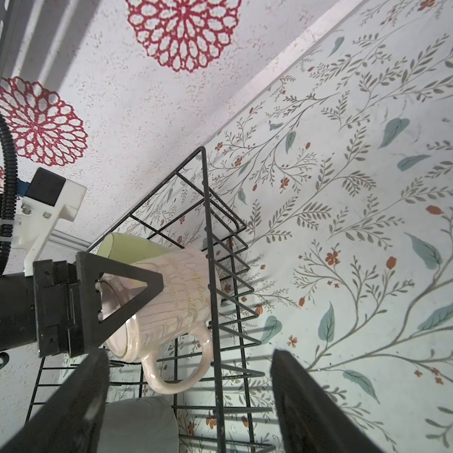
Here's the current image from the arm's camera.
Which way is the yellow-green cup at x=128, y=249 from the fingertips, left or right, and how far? Close to 9.2 centimeters left.
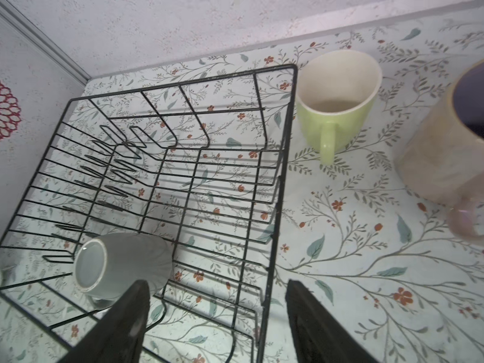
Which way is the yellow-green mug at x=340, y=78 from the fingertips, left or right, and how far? Close to 14.9 centimeters right.
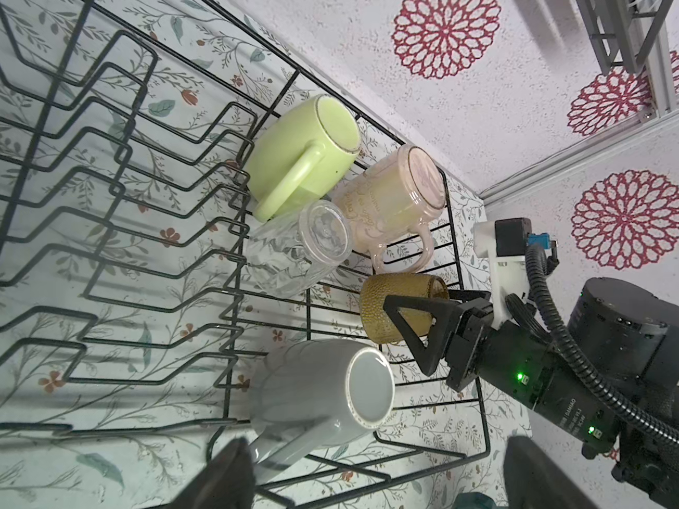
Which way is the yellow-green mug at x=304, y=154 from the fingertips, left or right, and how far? Close to 7.2 centimeters left.
